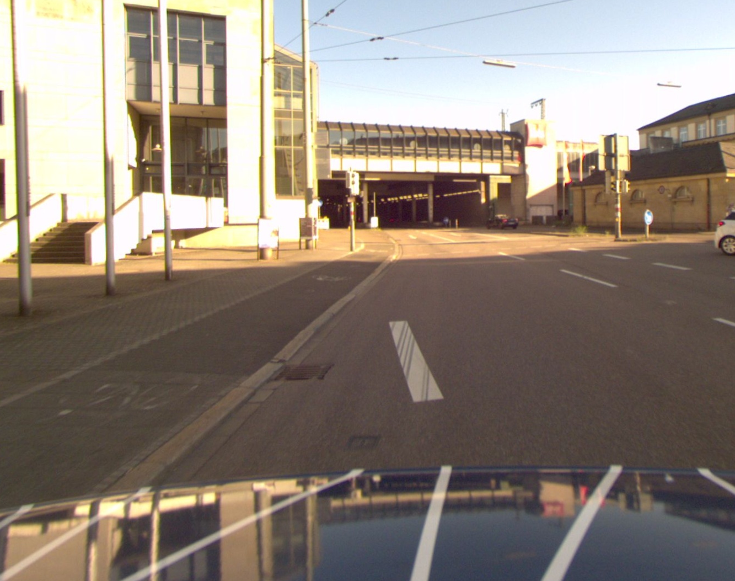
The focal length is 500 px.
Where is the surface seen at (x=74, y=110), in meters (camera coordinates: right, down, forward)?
(-11.33, -7.19, 21.08)

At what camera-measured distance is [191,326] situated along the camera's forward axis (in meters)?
7.81

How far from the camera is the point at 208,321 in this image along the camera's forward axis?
814cm

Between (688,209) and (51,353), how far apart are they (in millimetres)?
34617

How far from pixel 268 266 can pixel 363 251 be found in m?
6.87

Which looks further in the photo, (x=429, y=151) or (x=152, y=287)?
(x=429, y=151)

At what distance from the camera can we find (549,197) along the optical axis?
51.1 m

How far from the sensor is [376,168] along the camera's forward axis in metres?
47.0

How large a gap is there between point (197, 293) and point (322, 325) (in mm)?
3983

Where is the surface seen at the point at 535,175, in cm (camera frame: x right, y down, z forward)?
(1807, -1220, 5036)

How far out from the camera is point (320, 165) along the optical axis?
20.1 metres

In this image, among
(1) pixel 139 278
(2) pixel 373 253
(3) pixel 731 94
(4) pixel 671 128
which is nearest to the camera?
(1) pixel 139 278

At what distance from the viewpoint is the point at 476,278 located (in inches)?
467

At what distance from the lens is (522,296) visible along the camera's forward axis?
9.29m

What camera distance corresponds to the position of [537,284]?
10.6m

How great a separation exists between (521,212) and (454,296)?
150 feet

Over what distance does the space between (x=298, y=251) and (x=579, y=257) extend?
10603mm

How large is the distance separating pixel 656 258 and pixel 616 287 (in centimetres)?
594

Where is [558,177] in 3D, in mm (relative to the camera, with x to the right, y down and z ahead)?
(24429, -14161, 59422)

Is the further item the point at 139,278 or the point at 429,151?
the point at 429,151

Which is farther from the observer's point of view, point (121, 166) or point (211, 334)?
point (121, 166)

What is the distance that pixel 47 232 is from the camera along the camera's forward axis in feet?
57.6

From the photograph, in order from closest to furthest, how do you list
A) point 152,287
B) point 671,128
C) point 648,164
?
point 152,287 < point 648,164 < point 671,128
